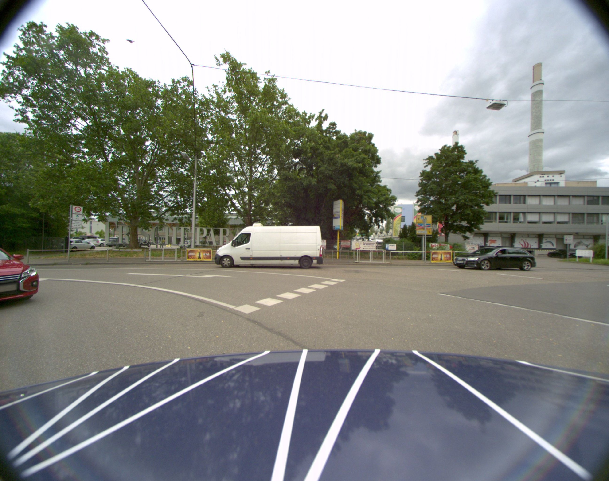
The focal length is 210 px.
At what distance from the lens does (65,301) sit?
18.5 ft

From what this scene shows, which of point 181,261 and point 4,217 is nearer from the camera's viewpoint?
point 181,261

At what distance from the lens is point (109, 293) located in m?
6.43

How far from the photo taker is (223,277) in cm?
922

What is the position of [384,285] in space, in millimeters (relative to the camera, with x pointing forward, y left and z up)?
(7838, -2875, -1578)

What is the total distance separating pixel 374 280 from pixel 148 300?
7753mm

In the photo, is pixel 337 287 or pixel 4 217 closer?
pixel 337 287

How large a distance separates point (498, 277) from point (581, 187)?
163 ft

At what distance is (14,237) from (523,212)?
76.3 m

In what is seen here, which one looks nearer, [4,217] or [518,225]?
[4,217]

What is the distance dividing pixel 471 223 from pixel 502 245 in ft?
96.9

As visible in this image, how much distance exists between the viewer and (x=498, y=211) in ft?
128

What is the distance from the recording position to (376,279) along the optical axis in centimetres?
897

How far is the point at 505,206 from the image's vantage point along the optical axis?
38834 mm

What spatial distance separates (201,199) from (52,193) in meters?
12.1

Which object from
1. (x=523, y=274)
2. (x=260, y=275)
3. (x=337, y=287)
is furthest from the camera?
(x=523, y=274)

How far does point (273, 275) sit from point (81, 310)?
619cm

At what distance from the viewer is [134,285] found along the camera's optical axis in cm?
753

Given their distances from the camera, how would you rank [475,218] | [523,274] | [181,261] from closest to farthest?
[523,274] → [181,261] → [475,218]

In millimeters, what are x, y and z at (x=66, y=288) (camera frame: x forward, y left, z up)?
(6995, 7827, -1503)

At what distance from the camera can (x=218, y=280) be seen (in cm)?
850

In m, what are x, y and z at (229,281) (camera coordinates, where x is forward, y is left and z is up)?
(8.54, 3.02, -1.52)

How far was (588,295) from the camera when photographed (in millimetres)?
6993
